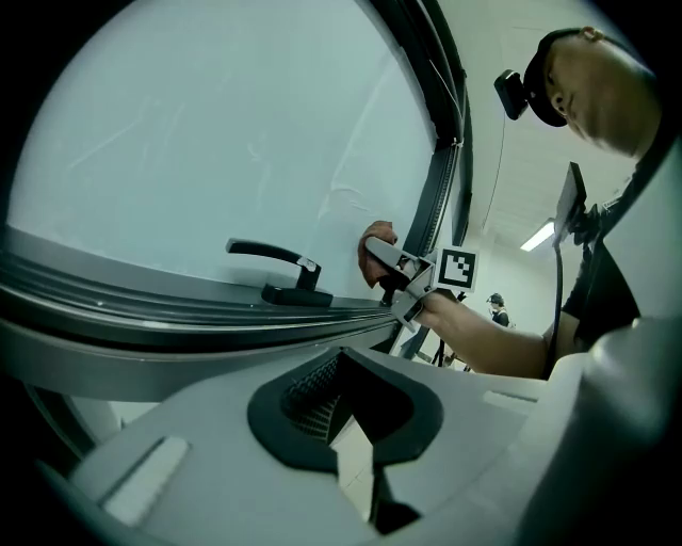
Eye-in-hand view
**Which is the more distant of pixel (387, 300) and the cloth at (369, 268)? Format: JSON**
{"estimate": "pixel (387, 300)"}

**Where along the depth axis is pixel (401, 252), counting from the camera, in cm? Format: JSON**
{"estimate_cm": 25.4}

**What is the Euclidean distance between the cloth at (369, 268) and pixel (489, 287), in cm? Format: JSON**
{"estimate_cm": 384.8}

